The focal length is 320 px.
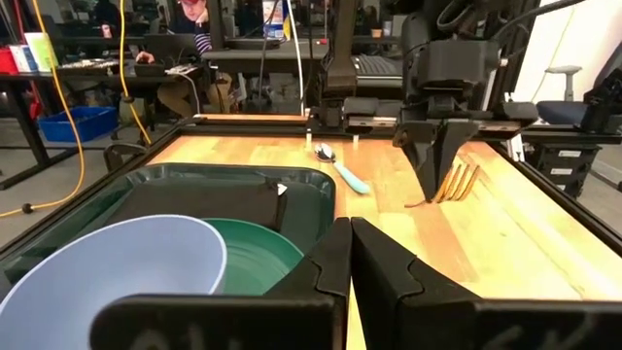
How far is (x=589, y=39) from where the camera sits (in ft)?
6.600

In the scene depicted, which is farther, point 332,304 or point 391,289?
point 391,289

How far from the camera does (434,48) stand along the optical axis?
269 millimetres

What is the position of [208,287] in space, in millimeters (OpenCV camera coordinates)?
(-95, 98, 283)

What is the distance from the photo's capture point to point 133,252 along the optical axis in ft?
0.967

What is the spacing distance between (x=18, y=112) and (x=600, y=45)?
4197 millimetres

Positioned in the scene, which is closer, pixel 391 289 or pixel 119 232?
pixel 391 289

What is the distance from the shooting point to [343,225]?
0.320 ft

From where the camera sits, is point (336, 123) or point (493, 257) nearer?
point (493, 257)

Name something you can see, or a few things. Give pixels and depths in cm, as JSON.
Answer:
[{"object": "dark green rimmed plastic tray", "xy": [233, 175], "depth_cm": 55.2}]

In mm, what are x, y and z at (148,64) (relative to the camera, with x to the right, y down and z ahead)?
(-1020, -699, 1919)

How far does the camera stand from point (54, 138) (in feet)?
9.494

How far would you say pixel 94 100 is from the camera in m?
3.184

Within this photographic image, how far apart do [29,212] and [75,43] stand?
1703 millimetres

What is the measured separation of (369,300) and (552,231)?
1.532 ft

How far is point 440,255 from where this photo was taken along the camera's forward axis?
0.385 meters

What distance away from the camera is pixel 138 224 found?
299mm

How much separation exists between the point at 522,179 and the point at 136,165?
0.704 metres
